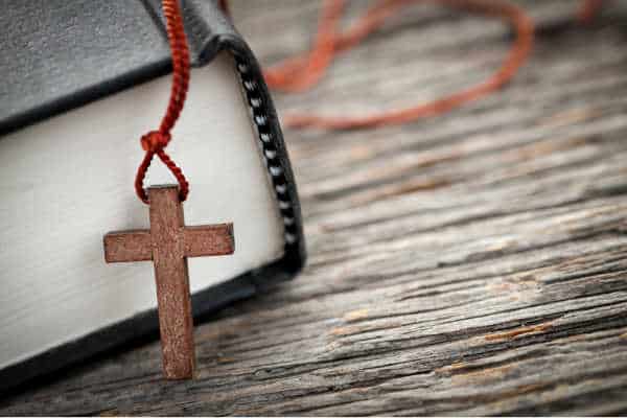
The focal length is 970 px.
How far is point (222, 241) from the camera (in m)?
0.190
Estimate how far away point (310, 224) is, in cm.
24.0
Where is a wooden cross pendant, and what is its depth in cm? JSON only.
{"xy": [171, 270], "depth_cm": 19.1}
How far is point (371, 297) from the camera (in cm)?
20.9
